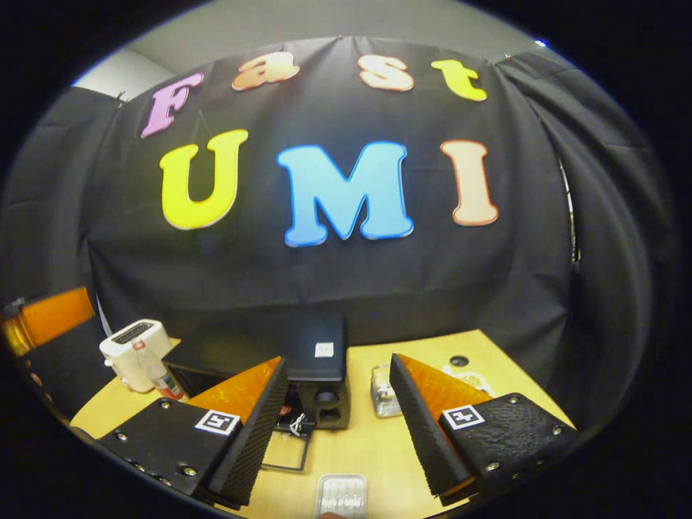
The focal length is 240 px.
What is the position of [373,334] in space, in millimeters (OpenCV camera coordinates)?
(83, 253, 652)

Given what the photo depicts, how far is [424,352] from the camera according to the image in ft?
1.894

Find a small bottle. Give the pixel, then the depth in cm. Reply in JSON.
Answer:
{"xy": [158, 375], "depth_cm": 32.3}

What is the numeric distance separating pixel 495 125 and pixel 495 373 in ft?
2.893

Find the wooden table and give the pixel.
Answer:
[374,447]

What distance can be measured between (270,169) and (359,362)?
64.8 cm

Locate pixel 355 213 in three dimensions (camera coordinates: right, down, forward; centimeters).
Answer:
(2.7, -14.0, 60.3)

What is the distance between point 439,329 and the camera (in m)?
0.659

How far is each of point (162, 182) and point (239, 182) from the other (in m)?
0.283

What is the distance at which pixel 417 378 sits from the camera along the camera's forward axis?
10.5cm

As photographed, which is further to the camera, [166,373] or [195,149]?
[195,149]

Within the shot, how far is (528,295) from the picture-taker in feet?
2.002

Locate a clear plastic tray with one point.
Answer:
[342, 494]

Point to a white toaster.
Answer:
(127, 352)

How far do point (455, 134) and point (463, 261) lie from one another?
1.500 ft

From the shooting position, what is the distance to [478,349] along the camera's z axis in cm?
53.7

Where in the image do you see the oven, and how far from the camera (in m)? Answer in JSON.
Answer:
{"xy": [302, 349], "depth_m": 0.370}

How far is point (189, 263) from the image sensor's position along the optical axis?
572 millimetres

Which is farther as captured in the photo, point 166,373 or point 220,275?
point 220,275

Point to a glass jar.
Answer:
[383,393]

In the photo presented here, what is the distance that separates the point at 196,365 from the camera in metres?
0.302

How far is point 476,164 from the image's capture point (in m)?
0.586
